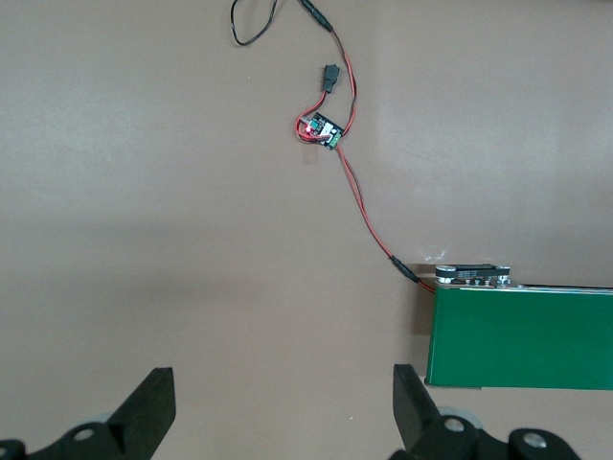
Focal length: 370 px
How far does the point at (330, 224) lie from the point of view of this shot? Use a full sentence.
Relative to the camera, the point at (330, 224) sits at a depth of 57.1 cm.
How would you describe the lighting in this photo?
The lighting is soft and rather dim, with faint shadows on the surface.
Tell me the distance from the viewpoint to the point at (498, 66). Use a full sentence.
The range from the camera to the point at (498, 66) is 54.5 cm.
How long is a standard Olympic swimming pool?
50 metres
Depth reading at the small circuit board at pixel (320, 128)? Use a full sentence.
The small circuit board at pixel (320, 128) is at a depth of 53.9 cm.
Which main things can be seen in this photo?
Circuit board, wires, connectors, green block, black gripper fingers
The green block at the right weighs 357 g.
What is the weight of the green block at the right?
The green block weighs 357 g.
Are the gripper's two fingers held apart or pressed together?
The two fingers are held apart.
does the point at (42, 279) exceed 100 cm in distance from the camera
no
